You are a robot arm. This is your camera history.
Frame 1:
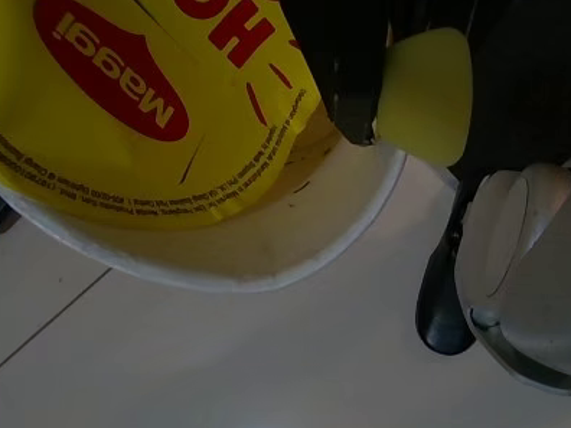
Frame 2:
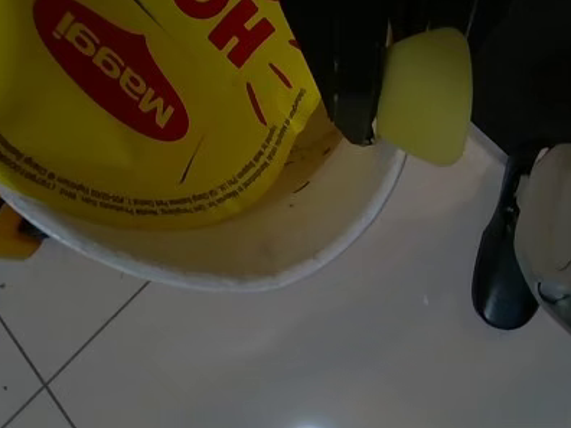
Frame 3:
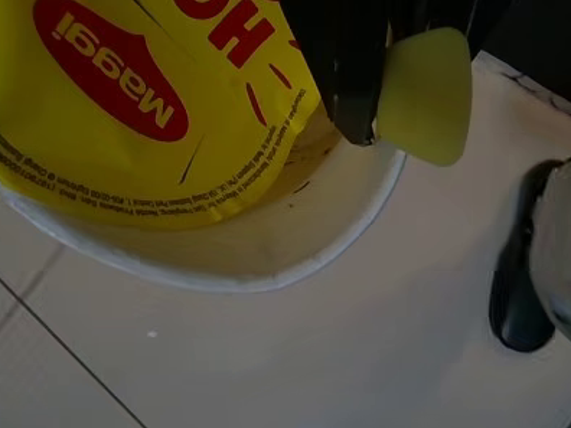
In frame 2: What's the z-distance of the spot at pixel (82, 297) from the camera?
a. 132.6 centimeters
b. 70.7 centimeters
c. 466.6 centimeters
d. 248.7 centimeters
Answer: b.
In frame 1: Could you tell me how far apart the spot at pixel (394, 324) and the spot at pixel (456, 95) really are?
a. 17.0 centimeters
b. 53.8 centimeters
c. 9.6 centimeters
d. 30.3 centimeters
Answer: b.
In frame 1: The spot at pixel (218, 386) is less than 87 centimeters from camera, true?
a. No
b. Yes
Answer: b.
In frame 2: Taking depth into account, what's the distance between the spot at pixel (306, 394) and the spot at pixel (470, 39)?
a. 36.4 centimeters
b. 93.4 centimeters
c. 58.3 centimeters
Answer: c.
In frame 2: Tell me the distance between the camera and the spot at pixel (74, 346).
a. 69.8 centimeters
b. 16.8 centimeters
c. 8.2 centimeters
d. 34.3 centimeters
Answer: a.
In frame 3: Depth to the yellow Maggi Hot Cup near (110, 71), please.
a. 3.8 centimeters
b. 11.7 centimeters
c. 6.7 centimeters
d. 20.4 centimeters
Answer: b.
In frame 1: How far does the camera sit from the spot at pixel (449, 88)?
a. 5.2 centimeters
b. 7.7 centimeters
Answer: b.
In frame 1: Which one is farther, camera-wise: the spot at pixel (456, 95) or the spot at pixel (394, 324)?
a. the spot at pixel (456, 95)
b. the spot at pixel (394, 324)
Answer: b.
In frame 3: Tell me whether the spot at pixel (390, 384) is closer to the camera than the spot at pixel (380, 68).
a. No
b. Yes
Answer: a.
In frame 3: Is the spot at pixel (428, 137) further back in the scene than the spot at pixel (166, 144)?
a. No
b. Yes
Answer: a.
